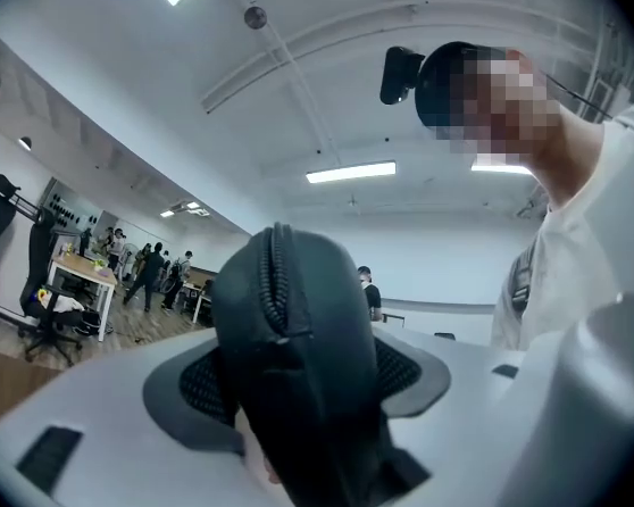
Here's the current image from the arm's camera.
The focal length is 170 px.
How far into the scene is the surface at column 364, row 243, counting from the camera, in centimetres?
It's roughly 327.7 cm from the lens.
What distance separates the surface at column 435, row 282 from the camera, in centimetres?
Approximately 264.9 cm.
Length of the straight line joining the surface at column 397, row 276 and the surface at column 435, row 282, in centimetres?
It comes to 67.6 cm.
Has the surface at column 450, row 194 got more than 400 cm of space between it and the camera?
no
